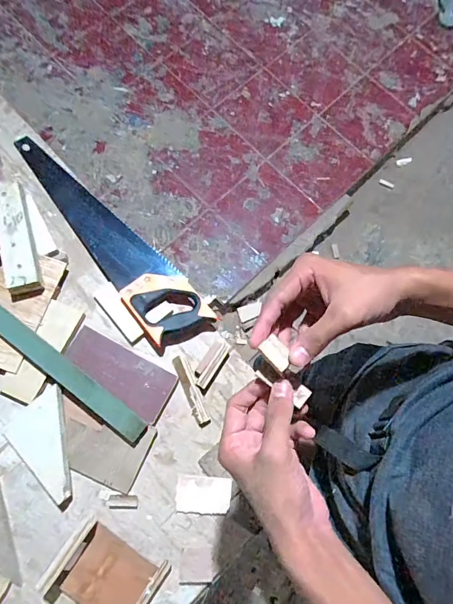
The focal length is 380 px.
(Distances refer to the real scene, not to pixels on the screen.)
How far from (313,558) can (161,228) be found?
4.081 ft

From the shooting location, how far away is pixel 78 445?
0.633 m

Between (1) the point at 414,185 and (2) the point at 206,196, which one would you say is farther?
(1) the point at 414,185

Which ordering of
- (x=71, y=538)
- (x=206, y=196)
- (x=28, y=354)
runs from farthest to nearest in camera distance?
(x=206, y=196), (x=28, y=354), (x=71, y=538)

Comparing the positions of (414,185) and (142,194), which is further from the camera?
(414,185)

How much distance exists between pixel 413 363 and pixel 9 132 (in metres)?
0.866

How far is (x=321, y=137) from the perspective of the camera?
151.8 cm

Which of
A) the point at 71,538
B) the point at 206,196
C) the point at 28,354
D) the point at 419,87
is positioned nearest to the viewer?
the point at 71,538

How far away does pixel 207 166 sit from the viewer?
1447 mm

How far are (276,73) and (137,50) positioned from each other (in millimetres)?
607

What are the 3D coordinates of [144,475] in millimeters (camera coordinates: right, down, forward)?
(-136, 288, 635)

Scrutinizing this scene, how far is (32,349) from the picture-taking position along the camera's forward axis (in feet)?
2.117

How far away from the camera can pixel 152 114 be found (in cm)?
150.7

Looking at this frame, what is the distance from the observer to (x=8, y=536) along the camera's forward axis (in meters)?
0.599

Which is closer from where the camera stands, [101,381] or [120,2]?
[101,381]

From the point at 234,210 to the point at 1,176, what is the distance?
822 millimetres

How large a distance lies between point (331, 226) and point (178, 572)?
1248mm

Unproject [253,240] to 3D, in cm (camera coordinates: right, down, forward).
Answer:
(10.0, -22.6, 139.8)

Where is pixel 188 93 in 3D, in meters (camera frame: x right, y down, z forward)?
(-0.154, -0.854, 1.561)

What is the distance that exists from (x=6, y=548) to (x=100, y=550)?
0.486 ft

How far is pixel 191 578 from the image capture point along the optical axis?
0.596m

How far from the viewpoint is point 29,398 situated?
645mm

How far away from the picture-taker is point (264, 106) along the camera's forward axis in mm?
1549
